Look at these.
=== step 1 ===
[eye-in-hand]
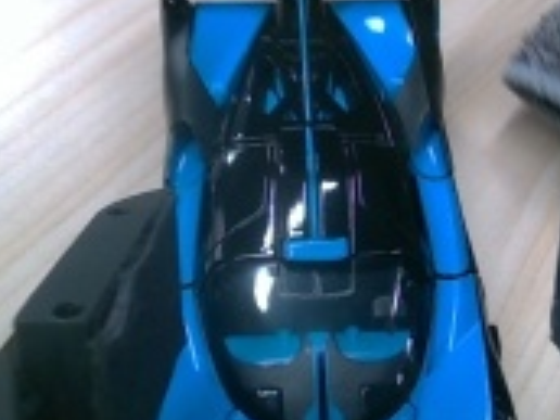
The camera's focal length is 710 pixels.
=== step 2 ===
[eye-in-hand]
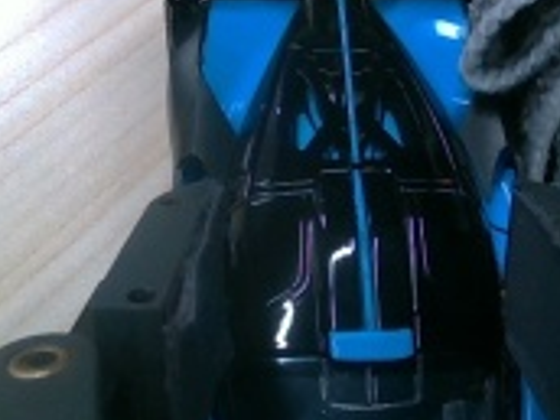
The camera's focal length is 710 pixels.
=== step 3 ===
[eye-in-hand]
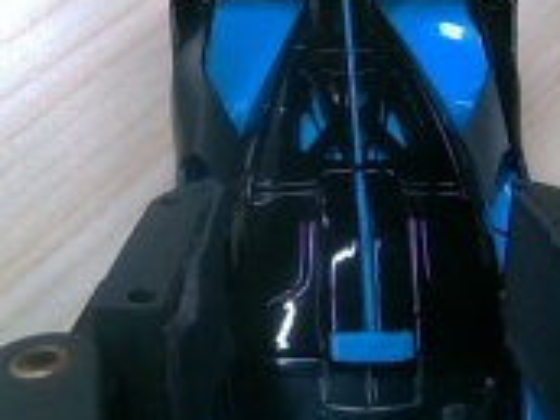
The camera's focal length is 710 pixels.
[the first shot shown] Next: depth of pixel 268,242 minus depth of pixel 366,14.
about -37 millimetres
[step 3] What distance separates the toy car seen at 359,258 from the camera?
about 90 millimetres
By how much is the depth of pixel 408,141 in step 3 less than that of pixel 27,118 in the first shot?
91 millimetres
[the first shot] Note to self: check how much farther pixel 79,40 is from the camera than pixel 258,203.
about 71 millimetres
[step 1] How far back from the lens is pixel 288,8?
about 171 millimetres
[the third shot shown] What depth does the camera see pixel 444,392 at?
about 85 millimetres
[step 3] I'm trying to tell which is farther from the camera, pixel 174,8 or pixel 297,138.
pixel 174,8
